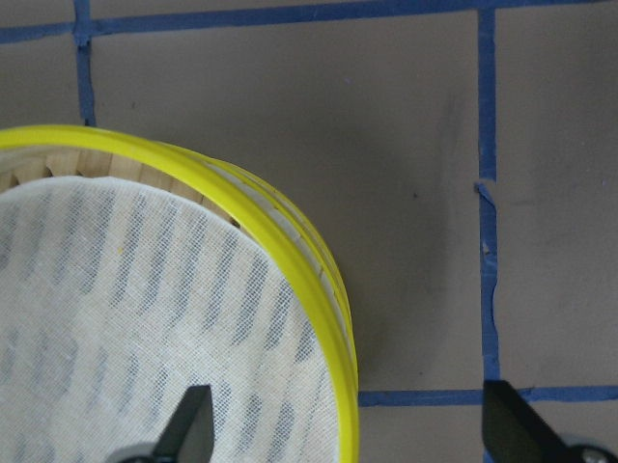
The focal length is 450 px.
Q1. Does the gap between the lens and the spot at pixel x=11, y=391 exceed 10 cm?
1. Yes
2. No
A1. 1

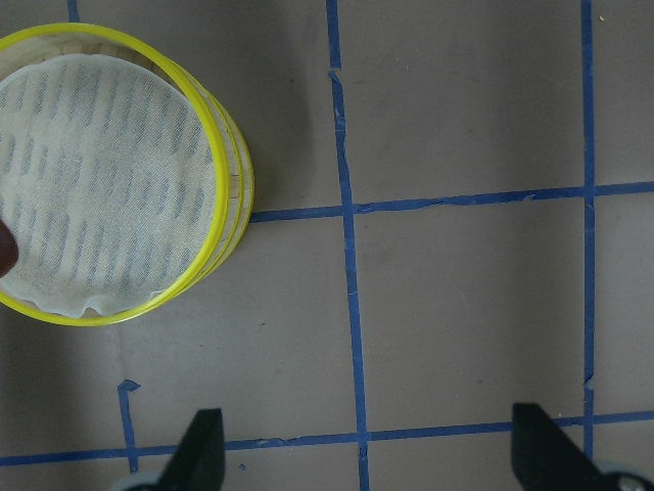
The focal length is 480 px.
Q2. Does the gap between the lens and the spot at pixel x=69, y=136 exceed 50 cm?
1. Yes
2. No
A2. 2

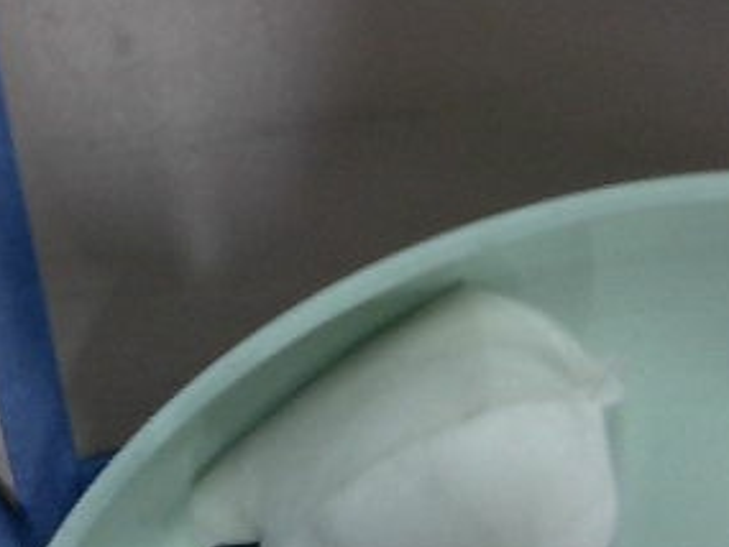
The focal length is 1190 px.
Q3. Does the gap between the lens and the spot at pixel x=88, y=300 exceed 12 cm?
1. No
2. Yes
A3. 2

